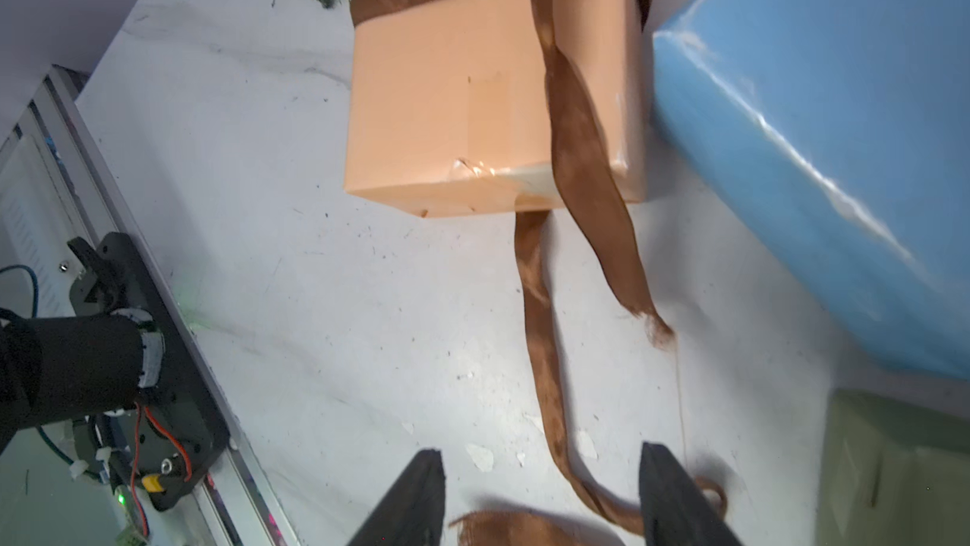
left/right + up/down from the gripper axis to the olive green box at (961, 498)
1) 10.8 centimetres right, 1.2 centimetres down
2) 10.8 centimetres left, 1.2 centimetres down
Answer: 1
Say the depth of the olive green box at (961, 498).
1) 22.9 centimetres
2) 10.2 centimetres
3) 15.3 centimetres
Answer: 2
